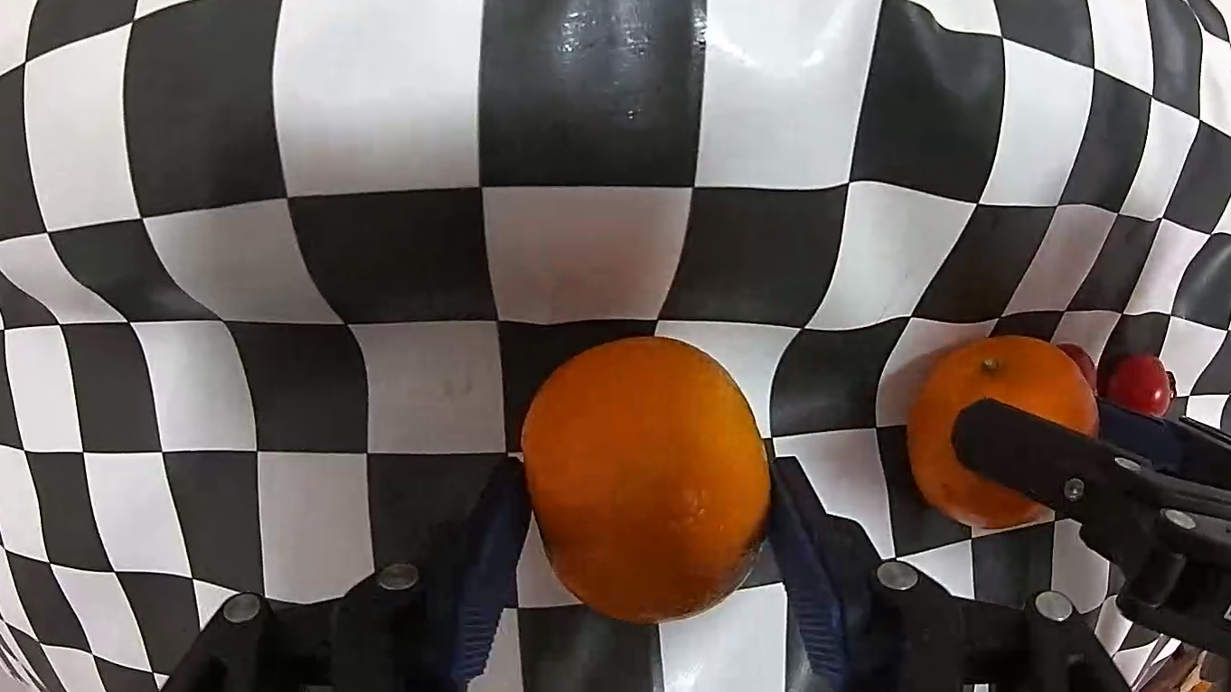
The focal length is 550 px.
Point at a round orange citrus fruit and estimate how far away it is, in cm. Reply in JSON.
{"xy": [646, 465], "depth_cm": 9.8}
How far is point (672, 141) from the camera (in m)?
0.105
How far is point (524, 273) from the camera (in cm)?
12.3
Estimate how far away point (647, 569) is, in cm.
9.7
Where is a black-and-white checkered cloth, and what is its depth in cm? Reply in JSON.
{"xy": [355, 70], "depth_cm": 8.5}
